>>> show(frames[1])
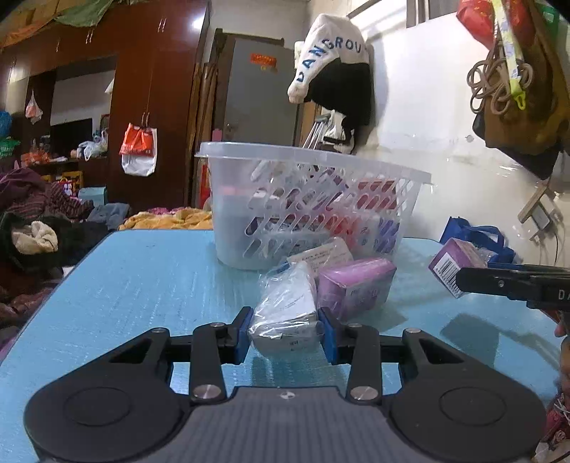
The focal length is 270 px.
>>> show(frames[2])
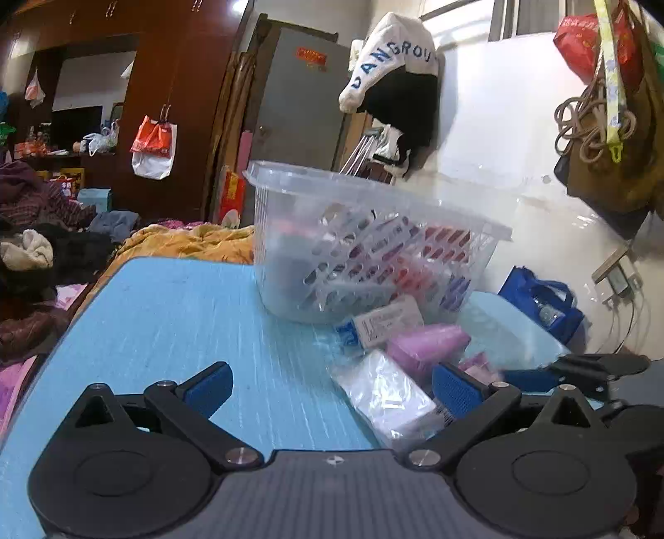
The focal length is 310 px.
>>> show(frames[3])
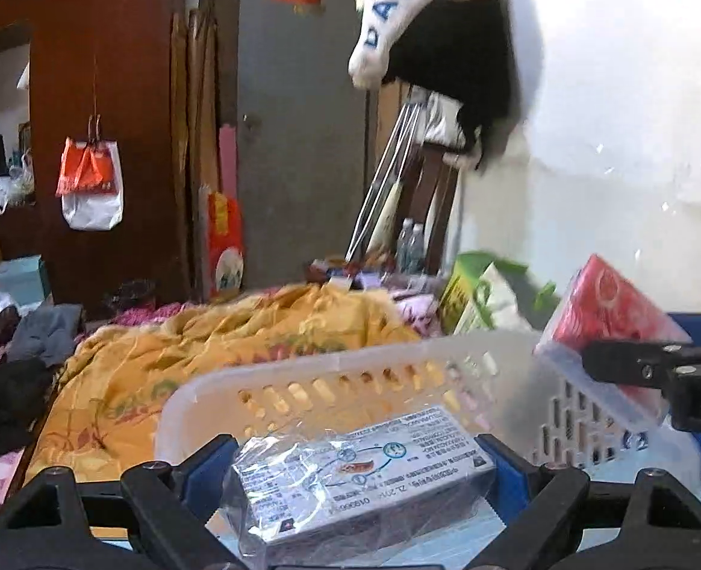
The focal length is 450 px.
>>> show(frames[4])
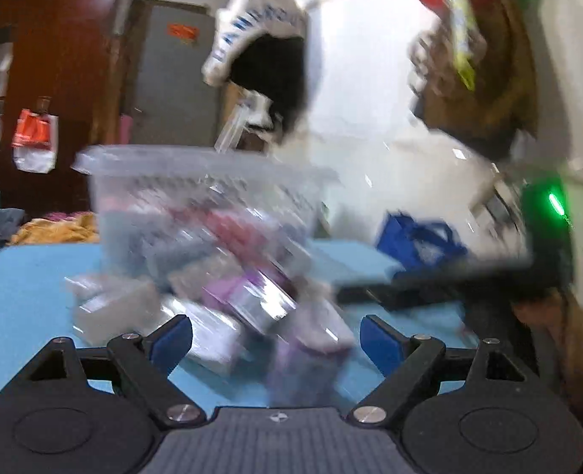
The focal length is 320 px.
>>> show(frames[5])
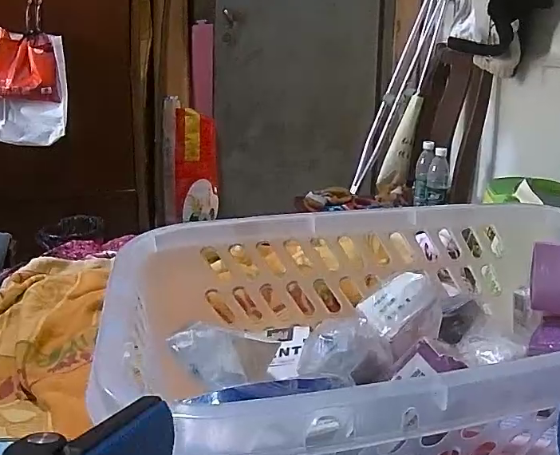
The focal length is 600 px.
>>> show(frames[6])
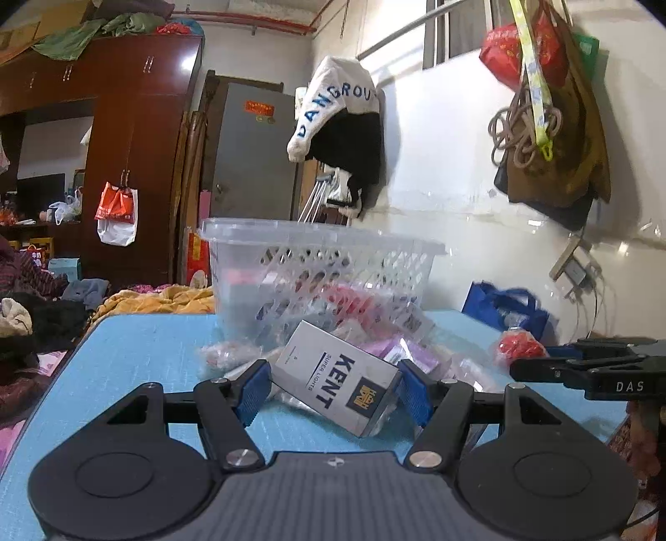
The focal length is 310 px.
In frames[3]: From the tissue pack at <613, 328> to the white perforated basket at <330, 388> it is 18.0 cm.
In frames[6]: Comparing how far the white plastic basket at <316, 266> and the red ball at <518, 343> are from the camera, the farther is the white plastic basket.
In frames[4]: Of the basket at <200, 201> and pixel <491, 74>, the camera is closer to the basket at <200, 201>.
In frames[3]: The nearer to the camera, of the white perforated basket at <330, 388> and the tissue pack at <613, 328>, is the tissue pack.
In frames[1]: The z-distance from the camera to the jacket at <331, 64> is 108.3 cm.
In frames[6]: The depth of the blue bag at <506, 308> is 78.0 cm.
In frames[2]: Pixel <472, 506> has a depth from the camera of 4.3 cm.
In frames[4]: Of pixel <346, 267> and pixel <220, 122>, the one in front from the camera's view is pixel <346, 267>.
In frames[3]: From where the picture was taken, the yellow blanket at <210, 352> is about 99.9 cm away.
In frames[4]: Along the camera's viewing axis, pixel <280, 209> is 34.1 cm out.
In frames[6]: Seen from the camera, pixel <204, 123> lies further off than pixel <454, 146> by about 130.9 cm.
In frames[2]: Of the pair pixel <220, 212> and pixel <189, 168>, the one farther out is pixel <220, 212>.
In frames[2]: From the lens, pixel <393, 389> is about 17.9 cm away.
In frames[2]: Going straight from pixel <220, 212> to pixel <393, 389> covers 250.0 cm.
